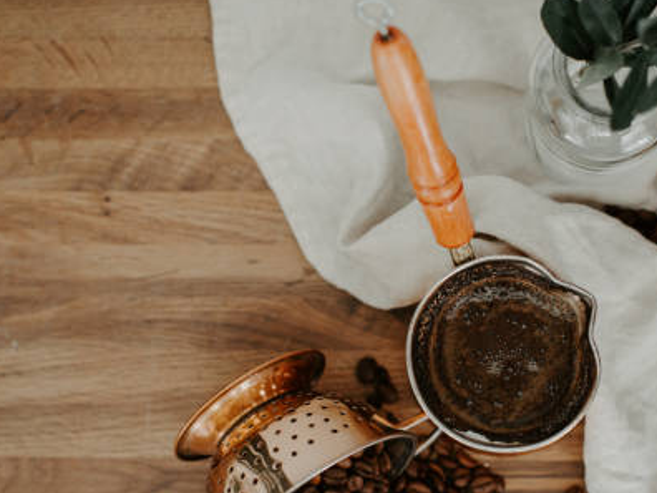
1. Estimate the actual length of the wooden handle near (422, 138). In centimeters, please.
~9 centimeters
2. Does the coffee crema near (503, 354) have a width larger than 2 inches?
Yep
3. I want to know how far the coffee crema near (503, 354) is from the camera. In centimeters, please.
~51 centimeters
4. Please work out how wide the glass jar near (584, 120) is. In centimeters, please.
~6 centimeters
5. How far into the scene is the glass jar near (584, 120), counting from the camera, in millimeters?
~460 millimeters
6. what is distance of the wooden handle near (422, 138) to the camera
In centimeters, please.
~40 centimeters
